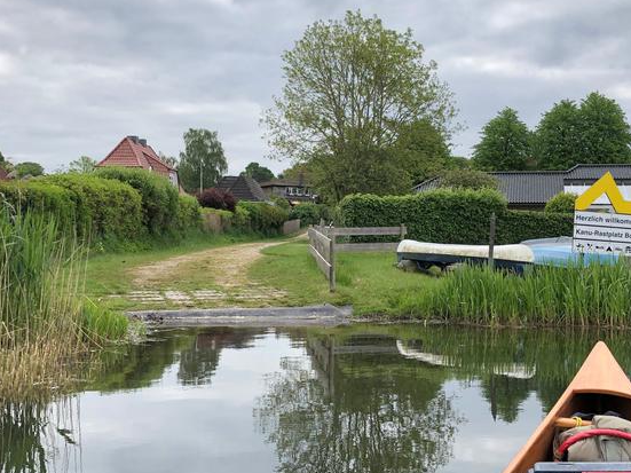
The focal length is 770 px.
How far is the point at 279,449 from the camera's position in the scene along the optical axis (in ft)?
18.2

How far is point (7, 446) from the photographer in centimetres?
569

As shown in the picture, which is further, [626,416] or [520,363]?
[520,363]

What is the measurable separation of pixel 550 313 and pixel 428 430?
642 cm

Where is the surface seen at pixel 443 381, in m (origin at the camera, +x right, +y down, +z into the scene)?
(1.33, 1.50, 7.92)

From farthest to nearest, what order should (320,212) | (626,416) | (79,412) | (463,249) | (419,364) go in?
1. (320,212)
2. (463,249)
3. (419,364)
4. (79,412)
5. (626,416)

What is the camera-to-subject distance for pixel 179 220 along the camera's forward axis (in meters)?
27.1

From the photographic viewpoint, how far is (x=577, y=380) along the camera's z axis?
582cm

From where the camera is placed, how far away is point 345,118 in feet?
120

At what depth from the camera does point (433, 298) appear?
41.8 ft

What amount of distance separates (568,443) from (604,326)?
8288mm

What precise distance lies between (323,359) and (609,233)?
5.47 meters

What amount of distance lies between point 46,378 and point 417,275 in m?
9.86

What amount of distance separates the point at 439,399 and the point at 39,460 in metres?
3.49

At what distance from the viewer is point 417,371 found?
8.43 metres

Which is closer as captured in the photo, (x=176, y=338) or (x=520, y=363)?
(x=520, y=363)

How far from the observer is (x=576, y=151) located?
60600 mm

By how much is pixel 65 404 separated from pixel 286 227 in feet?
139

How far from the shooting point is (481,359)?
9393 mm

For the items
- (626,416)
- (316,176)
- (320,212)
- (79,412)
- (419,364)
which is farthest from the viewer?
(320,212)

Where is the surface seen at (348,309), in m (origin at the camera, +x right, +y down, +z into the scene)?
(0.58, 1.26, 13.24)

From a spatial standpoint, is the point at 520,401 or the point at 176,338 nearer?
the point at 520,401

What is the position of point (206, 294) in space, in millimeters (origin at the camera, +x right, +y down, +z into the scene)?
(-1978, 1059, 14094)
